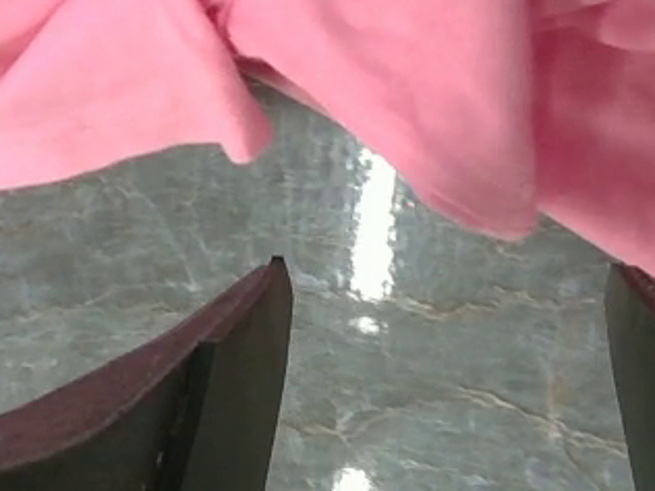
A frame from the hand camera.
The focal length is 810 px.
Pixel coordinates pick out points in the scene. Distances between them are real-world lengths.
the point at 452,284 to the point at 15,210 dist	154 mm
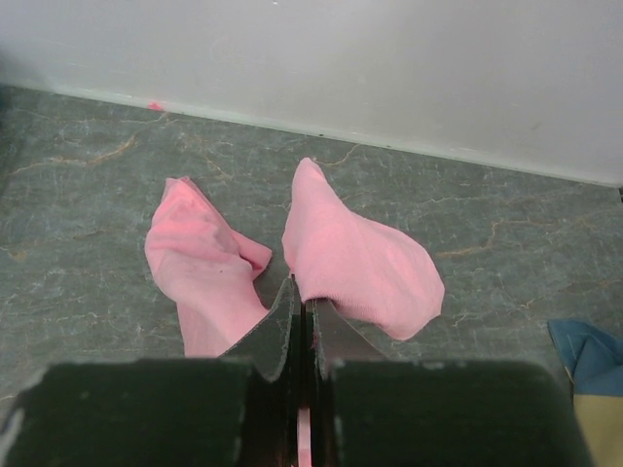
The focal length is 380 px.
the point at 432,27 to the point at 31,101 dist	594 mm
